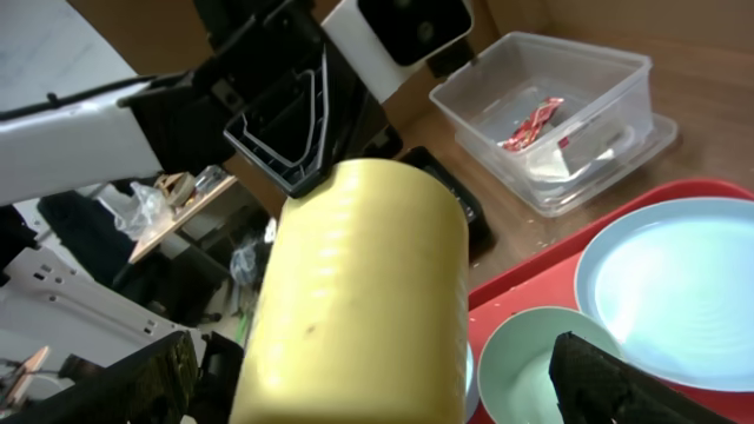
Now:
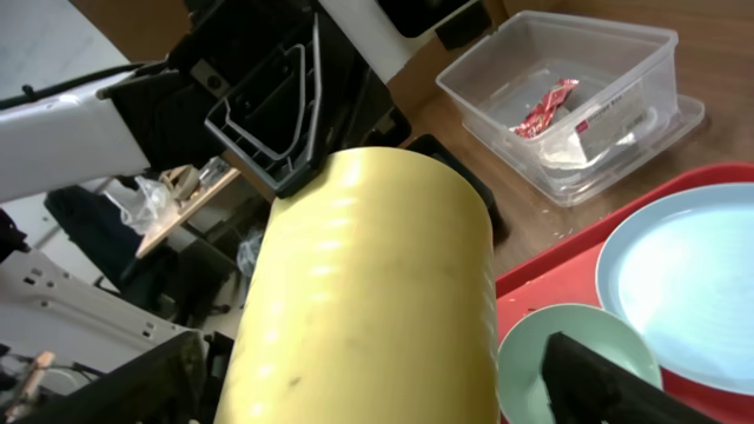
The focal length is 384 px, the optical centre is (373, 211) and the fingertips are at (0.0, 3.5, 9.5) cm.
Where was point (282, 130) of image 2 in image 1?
[294, 142]
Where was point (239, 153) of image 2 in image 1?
[256, 160]
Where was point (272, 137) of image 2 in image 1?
[285, 147]
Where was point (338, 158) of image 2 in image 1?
[342, 167]
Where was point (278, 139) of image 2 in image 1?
[291, 149]
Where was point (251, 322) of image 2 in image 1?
[271, 291]
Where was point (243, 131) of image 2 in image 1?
[259, 141]
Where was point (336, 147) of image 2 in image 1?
[340, 158]
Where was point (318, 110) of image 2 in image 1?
[326, 126]
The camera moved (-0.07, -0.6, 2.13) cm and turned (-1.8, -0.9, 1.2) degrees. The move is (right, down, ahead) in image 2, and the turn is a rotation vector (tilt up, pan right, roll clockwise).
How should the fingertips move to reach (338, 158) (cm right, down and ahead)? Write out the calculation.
Same point in image 1: (342, 167)
Lens distortion: small
Corrected for the turn = (342, 167) rotated by (1.8, 0.9, -1.2) degrees = (347, 155)
Disparity in x = 347 - 338 = 9 px, too small to triangulate
Estimated depth: about 10.4 cm
Right of the camera = (x - centre x) * depth / focal length = (338 - 373) * 10.4 / 384 = -0.9 cm
Down from the camera = (y - centre y) * depth / focal length = (158 - 211) * 10.4 / 384 = -1.4 cm
From the fingertips = (right, down, depth) - fingertips = (-0.9, -1.4, 10.4) - (0.0, 3.5, 9.5) = (-0.9, -4.9, 0.9) cm
Between the fingers? no
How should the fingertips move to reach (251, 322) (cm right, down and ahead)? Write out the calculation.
Same point in image 1: (271, 291)
Lens distortion: small
Corrected for the turn = (271, 291) rotated by (1.8, 0.9, -1.2) degrees = (280, 280)
Disparity in y = 280 - 322 = -42 px
Pixels from centre = 280 - 211 = 69 px
Depth = (focal length * move down - pixels from centre * move ahead) / disparity = (384 * (-0.6) - 69 * 2.13) / (-42) = (-230.4 - 146.97) / (-42) = -377.37 / (-42) = 9.0 cm
Right of the camera = (x - centre x) * depth / focal length = (251 - 373) * 9.0 / 384 = -2.9 cm
Down from the camera = (y - centre y) * depth / focal length = (322 - 211) * 9.0 / 384 = 2.6 cm
From the fingertips = (right, down, depth) - fingertips = (-2.9, 2.6, 9.0) - (0.0, 3.5, 9.5) = (-2.9, -0.9, -0.5) cm
Between the fingers? maybe
